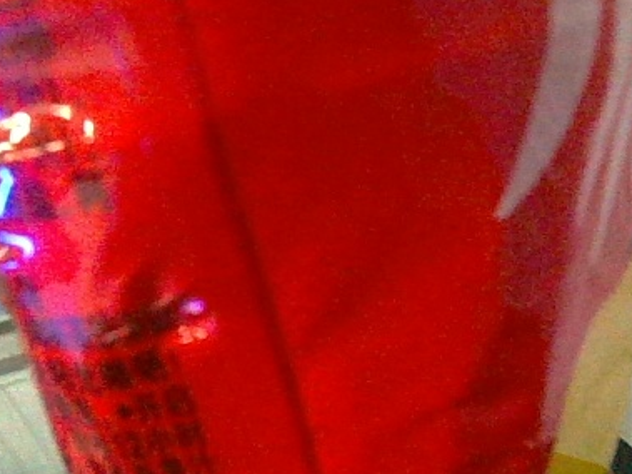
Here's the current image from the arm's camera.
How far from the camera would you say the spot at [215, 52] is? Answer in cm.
Somewhere near 5.8 cm.

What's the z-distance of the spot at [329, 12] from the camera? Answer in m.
Close to 0.060 m.

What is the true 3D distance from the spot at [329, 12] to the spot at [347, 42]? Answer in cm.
Around 0.3 cm.

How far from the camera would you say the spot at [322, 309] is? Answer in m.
0.064 m, roughly.

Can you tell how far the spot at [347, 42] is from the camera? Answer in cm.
Approximately 6.1 cm.

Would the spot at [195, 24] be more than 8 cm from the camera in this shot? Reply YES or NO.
NO

